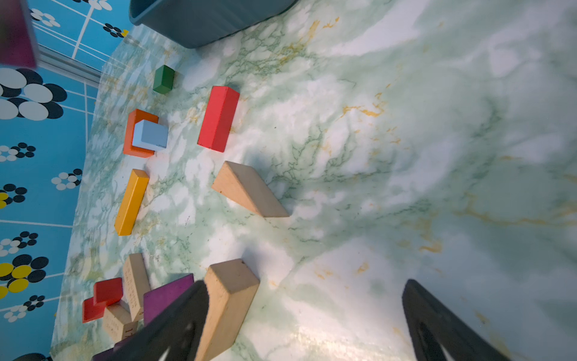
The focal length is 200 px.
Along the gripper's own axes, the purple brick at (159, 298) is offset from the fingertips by 6 inches to the left, 4 inches down and 3 inches forward.
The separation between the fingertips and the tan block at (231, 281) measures 3 inches.
